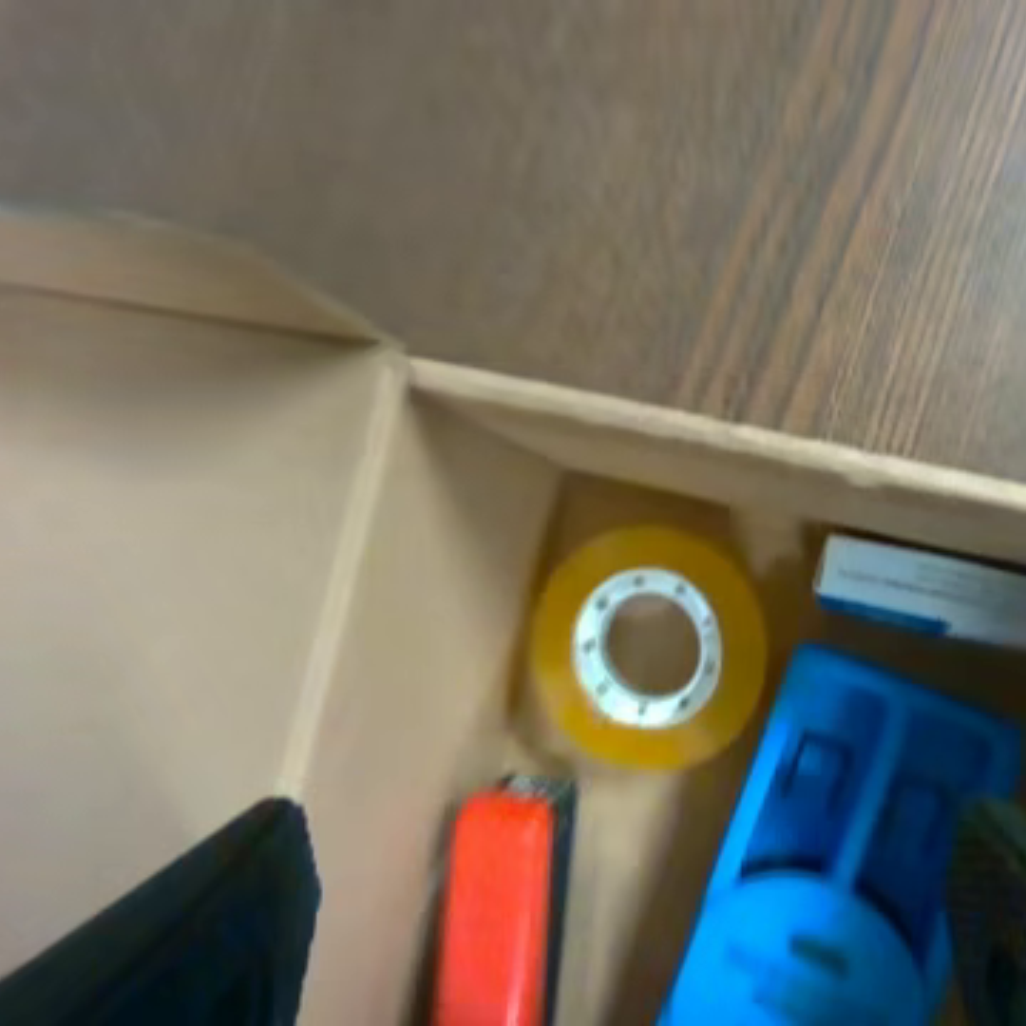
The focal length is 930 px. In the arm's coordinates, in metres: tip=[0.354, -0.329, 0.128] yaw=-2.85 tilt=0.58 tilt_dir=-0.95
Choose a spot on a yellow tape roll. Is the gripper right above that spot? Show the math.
Yellow tape roll: at (634, 728)
Going straight down, the gripper lands at: (740, 710)
Gap right in the picture ≈ -0.025 m
Gap up in the picture ≈ -0.005 m
Picture right, in the arm's axes = (cos(yaw), sin(yaw)) = (cos(-2.85), sin(-2.85)) = (-0.958, -0.287)
Picture up, in the arm's axes = (-sin(yaw), cos(yaw)) = (0.287, -0.958)
Move = gap right × picture right + gap up × picture up = -0.025 × (-0.958, -0.287) + (-0.005) × (0.287, -0.958) = (0.023, 0.012) m
Goal = tip + move = (0.354, -0.329) + (0.023, 0.012) = (0.377, -0.317) m
Distance to move = √(0.023² + 0.012²) = 0.026 m
Lined up (within 0.02 m)? 0.026 ≥ 0.02, so no
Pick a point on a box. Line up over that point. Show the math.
Box: at (146, 531)
Going straight down, the gripper lands at: (740, 710)
Gap right in the picture ≈ -0.097 m
Gap up in the picture ≈ 0.035 m
Picture right, in the arm's axes = (cos(yaw), sin(yaw)) = (cos(-2.85), sin(-2.85)) = (-0.958, -0.287)
Picture up, in the arm's axes = (-sin(yaw), cos(yaw)) = (0.287, -0.958)
Move = gap right × picture right + gap up × picture up = -0.097 × (-0.958, -0.287) + 0.035 × (0.287, -0.958) = (0.103, -0.006) m
Goal = tip + move = (0.354, -0.329) + (0.103, -0.006) = (0.457, -0.335) m
Distance to move = √(0.103² + (-0.006)²) = 0.103 m
Lined up before the move (within 0.02 m)? 0.103 ≥ 0.02, so no
